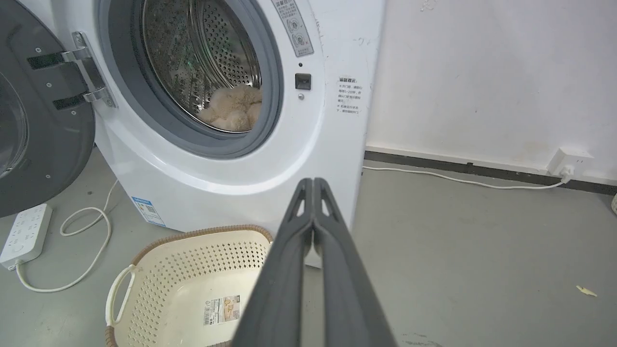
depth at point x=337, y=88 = 12.1in.
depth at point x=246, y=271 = 24.0in.
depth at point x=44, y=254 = 26.6in.
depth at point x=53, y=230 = 29.5in.
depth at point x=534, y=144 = 30.2in.
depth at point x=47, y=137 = 16.6in.
